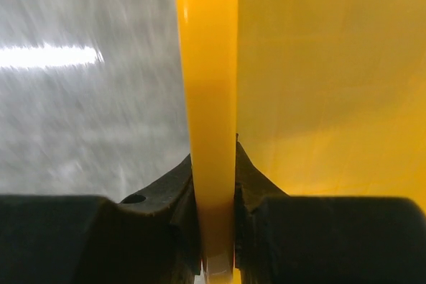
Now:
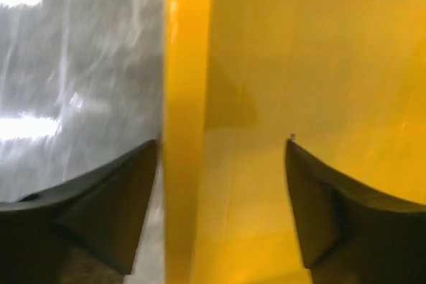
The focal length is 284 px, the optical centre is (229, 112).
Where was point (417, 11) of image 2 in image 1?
out of view
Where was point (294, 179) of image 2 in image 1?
on the gripper
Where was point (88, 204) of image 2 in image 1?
on the gripper
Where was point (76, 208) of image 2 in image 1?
on the gripper
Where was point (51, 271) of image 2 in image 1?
on the gripper
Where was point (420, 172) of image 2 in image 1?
out of view
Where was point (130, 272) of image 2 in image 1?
on the gripper
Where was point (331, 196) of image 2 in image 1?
on the gripper
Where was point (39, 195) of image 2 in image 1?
on the gripper
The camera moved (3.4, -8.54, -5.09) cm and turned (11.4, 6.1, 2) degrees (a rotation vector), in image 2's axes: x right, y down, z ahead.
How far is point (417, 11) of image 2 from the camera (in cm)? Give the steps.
Same point in image 1: out of view, so can't triangulate
Estimated depth: about 17.0 cm
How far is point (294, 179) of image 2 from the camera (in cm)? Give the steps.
Same point in image 1: it moves with the camera, so can't triangulate
Estimated depth: about 12.9 cm
